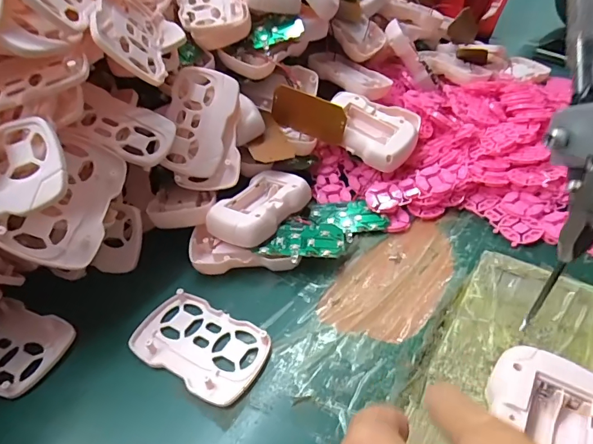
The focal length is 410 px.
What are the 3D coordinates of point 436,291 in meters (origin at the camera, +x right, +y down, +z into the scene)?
(0.101, 0.050, 0.296)

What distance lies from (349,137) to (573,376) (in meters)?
0.244

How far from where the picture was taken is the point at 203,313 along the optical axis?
0.286 meters

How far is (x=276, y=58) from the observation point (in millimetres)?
373

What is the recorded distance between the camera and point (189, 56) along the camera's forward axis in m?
0.361

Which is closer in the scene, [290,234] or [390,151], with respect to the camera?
[290,234]

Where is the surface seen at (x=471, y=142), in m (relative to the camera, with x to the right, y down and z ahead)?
(0.166, -0.076, 0.389)

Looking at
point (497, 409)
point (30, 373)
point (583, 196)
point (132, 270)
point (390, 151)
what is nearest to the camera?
point (583, 196)

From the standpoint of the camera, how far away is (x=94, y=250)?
25.1cm

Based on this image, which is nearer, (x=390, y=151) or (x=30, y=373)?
(x=30, y=373)

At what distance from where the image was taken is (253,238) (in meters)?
0.304

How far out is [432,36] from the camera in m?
0.549

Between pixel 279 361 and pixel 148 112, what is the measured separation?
208mm

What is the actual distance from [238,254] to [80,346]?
0.405 ft

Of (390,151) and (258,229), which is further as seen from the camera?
(390,151)

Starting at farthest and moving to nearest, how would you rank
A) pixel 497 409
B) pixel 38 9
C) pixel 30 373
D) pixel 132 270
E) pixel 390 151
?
1. pixel 390 151
2. pixel 132 270
3. pixel 30 373
4. pixel 38 9
5. pixel 497 409

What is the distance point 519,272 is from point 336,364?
0.139 m

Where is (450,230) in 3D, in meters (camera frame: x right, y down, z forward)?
(0.130, 0.007, 0.345)

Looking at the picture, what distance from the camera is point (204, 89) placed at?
0.338 meters

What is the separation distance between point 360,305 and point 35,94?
244 mm

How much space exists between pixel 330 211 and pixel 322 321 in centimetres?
10.8

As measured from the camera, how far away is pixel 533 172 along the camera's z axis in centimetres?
36.2

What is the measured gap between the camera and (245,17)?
1.141ft
